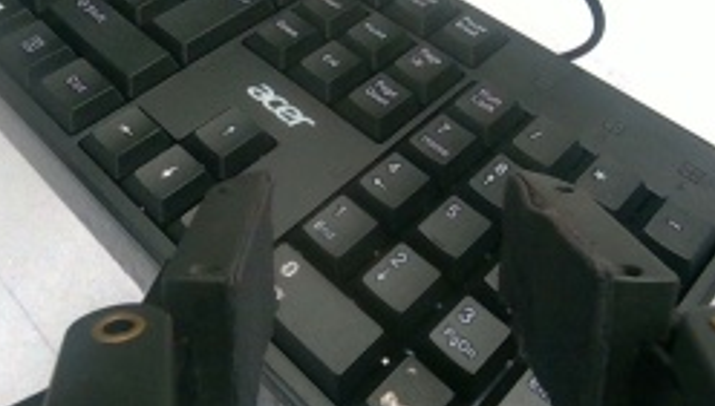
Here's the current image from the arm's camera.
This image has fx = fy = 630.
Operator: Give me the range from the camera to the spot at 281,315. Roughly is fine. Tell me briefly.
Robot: 0.13 m or so.
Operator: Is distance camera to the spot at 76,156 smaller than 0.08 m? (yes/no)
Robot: No
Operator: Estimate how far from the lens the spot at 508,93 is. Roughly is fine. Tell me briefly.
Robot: Estimated at 0.18 m.
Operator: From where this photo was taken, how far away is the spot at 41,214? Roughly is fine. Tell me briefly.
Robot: Somewhere near 0.17 m.
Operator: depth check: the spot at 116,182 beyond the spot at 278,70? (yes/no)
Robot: No
